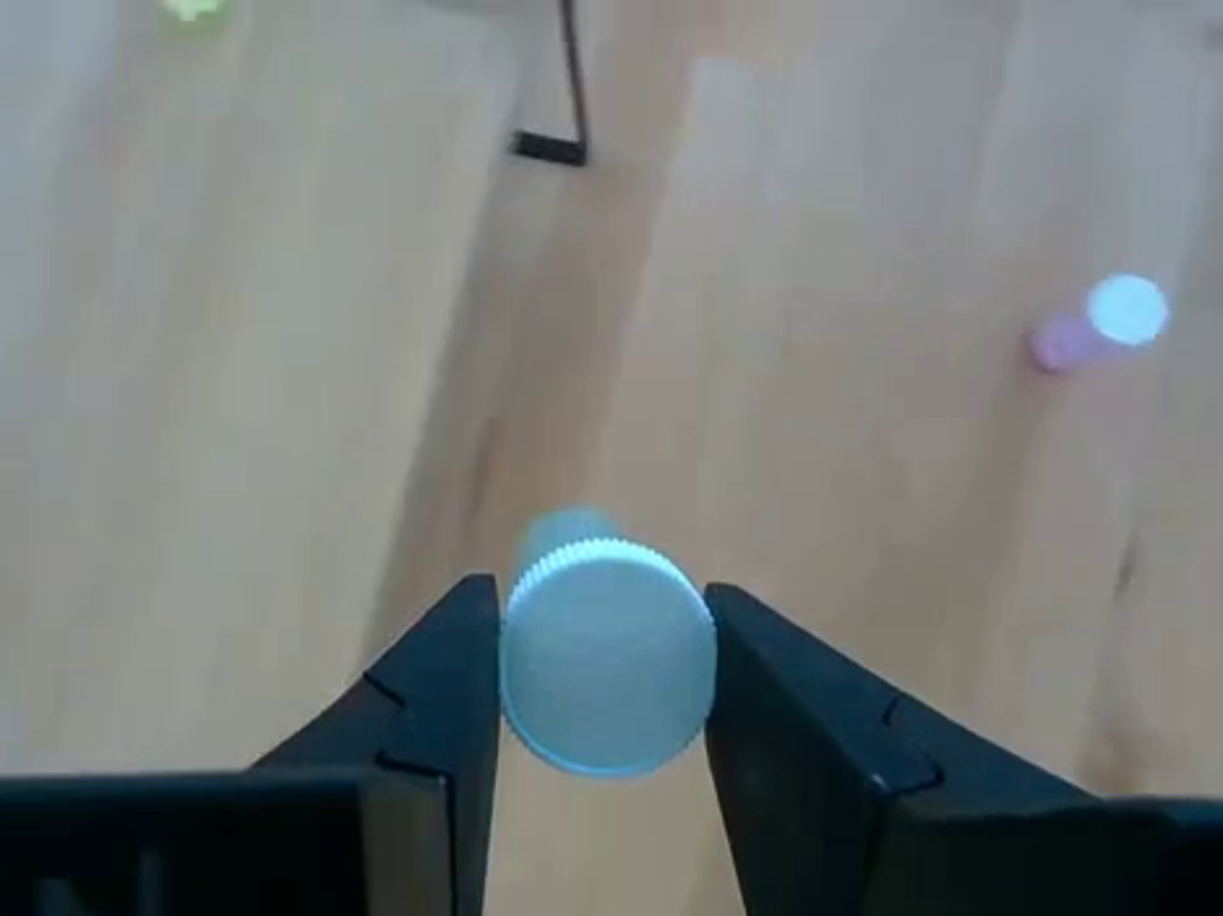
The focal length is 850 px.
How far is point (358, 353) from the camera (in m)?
0.262
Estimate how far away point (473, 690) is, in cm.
7.3
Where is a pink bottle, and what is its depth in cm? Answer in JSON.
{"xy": [1088, 335], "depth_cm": 32.7}
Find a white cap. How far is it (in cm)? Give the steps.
Pixel: (608, 635)
Endpoints: (608, 538), (608, 776)
Size in the image = 776 - 538 = 238 px
True size ≈ 2.7 cm
Distance from the camera = focal length · true size / size in the image = 850 · 2.7 / 238 = 9.6 cm
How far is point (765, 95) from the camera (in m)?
0.404
